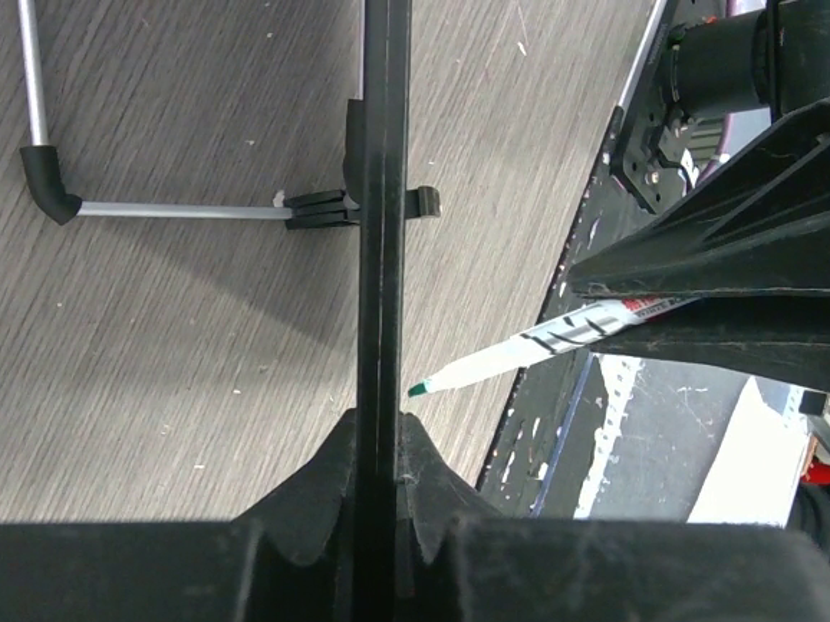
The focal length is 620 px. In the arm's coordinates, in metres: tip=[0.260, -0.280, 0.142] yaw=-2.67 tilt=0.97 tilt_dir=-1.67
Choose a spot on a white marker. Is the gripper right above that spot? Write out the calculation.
White marker: at (603, 316)
Going straight down, the gripper lands at: (180, 365)
Offset right in the picture ≈ 0.065 m
Offset up in the picture ≈ 0.024 m
Picture right, in the arm's axes = (cos(yaw), sin(yaw)) = (cos(-2.67), sin(-2.67)) = (-0.891, -0.454)
Picture up, in the arm's axes = (-sin(yaw), cos(yaw)) = (0.454, -0.891)
Move = offset right × picture right + offset up × picture up = 0.065 × (-0.891, -0.454) + 0.024 × (0.454, -0.891) = (-0.047, -0.051) m
New position = tip + move = (0.260, -0.280) + (-0.047, -0.051) = (0.213, -0.331) m
Distance to move = √((-0.047)² + (-0.051)²) = 0.069 m
Lined up (within 0.02 m)? 0.069 ≥ 0.02, so no
